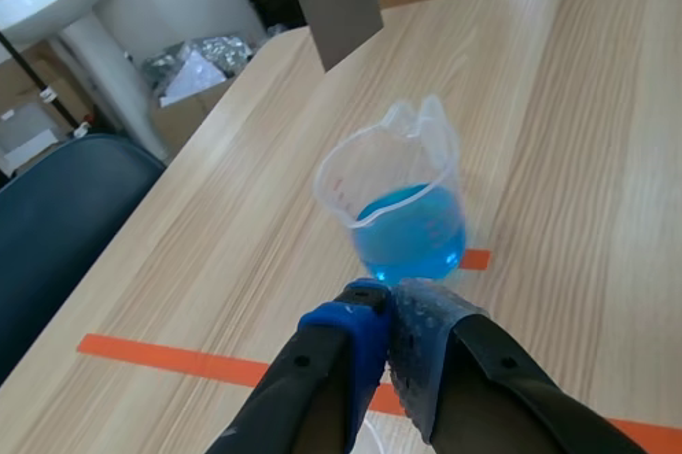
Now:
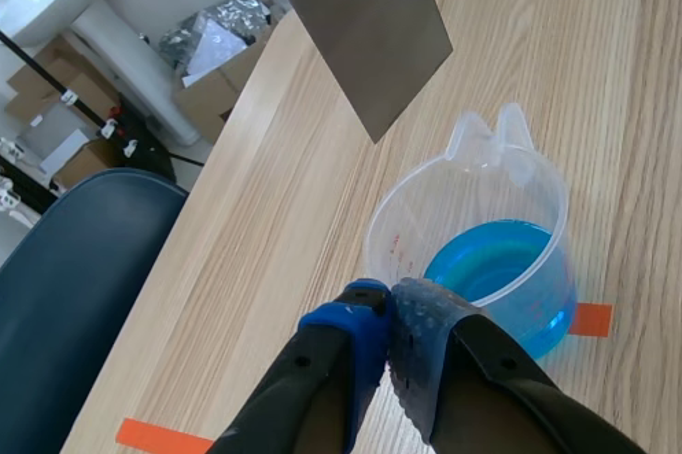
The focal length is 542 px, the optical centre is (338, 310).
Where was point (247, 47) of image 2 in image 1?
[226, 79]
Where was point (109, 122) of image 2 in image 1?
[82, 125]
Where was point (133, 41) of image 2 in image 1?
[118, 58]
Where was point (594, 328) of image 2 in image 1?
[477, 265]
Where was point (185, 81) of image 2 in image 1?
[162, 101]
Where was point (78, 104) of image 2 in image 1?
[56, 103]
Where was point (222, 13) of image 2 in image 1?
[207, 46]
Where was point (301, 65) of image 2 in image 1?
[279, 78]
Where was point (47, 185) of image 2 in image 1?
[9, 175]
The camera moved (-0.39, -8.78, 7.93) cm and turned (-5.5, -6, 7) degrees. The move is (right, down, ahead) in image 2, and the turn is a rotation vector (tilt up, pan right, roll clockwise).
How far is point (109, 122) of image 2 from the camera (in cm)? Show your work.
Match in image 1: (82, 125)
Lens distortion: small
Without the rotation = (82, 125) rotated by (5.5, 6, -7) degrees = (118, 104)
Disparity in y = 104 - 122 = -18 px
Pixels from centre = 104 - 310 = -206 px
Depth = (focal length * move down - pixels from centre * move ahead) / disparity = (542 * (-8.78) - (-206) * 7.93) / (-18) = (-4758.76 - (-1633.58)) / (-18) = -3125.18 / (-18) = 173.6 cm
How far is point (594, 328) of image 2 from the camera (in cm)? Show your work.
Match in image 1: (477, 265)
Lens distortion: small
Without the rotation = (477, 265) rotated by (5.5, 6, -7) degrees = (532, 189)
Disparity in y = 189 - 328 = -139 px
Pixels from centre = 189 - 310 = -121 px
Depth = (focal length * move down - pixels from centre * move ahead) / disparity = (542 * (-8.78) - (-121) * 7.93) / (-139) = (-4758.76 - (-959.53)) / (-139) = -3799.23 / (-139) = 27.3 cm
